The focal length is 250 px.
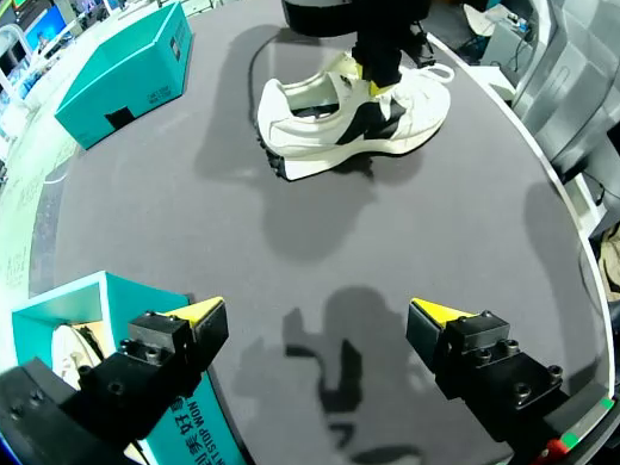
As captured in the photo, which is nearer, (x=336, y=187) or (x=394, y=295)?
(x=394, y=295)

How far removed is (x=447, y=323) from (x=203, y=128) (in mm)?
431

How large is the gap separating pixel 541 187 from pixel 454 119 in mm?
202

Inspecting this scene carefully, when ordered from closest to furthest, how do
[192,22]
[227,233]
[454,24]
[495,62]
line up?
[227,233], [192,22], [495,62], [454,24]

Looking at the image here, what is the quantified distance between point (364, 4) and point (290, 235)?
249 millimetres

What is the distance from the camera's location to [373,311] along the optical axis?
263 millimetres

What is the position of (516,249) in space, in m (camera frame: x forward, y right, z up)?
(0.265, 0.286, -0.031)

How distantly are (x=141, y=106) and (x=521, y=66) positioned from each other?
1.444m

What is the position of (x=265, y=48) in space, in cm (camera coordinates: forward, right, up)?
(45.3, -11.1, 41.1)

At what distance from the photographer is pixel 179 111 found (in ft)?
1.311

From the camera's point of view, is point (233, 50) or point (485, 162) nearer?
point (485, 162)

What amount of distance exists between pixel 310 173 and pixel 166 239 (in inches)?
8.65

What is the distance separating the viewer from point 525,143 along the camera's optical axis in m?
0.323

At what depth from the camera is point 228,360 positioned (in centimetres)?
25.5

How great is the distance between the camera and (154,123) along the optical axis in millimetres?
397

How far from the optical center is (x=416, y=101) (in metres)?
0.279

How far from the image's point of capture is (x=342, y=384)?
238 mm

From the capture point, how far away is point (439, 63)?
0.401 metres

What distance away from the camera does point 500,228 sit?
0.278m

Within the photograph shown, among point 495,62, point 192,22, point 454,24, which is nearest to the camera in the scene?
point 192,22

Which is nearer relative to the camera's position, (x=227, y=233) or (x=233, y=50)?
(x=227, y=233)

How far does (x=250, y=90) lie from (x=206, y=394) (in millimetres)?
471

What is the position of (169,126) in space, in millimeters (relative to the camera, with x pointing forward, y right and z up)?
(388, -265, 188)
